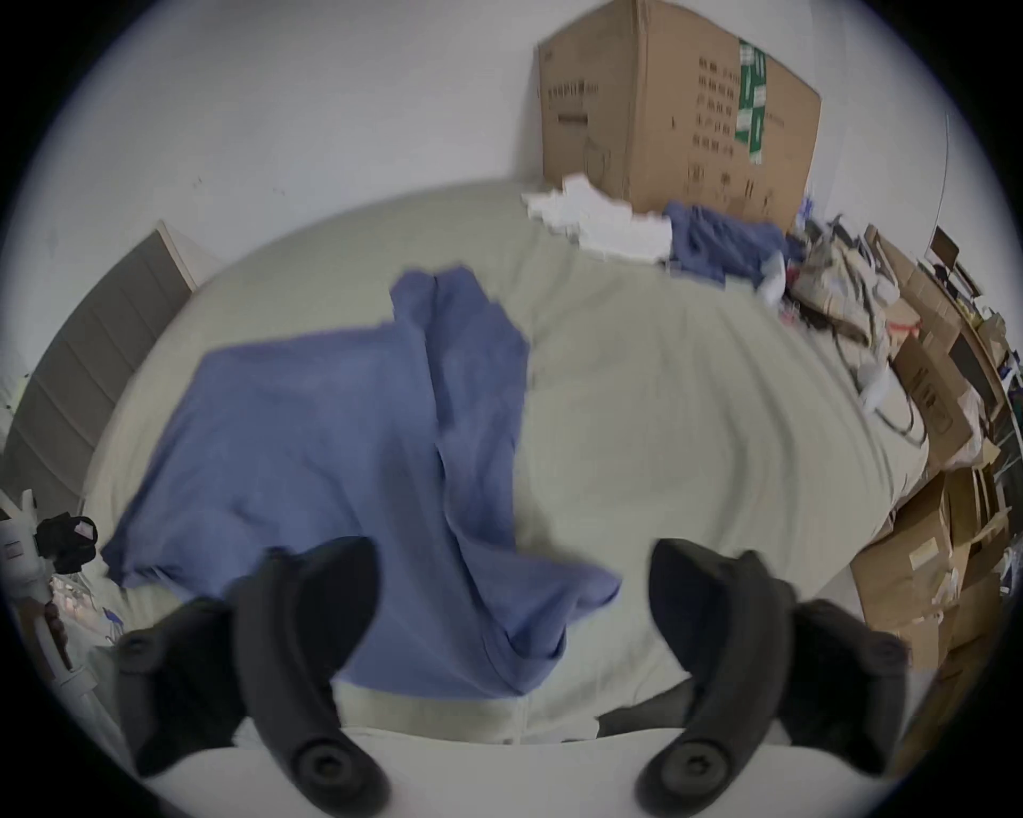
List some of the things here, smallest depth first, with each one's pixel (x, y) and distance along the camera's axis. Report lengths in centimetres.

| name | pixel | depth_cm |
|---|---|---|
| dark blue cloth | [402, 434] | 23.8 |
| dark blue cloth | [707, 243] | 39.3 |
| white cloth | [603, 227] | 41.3 |

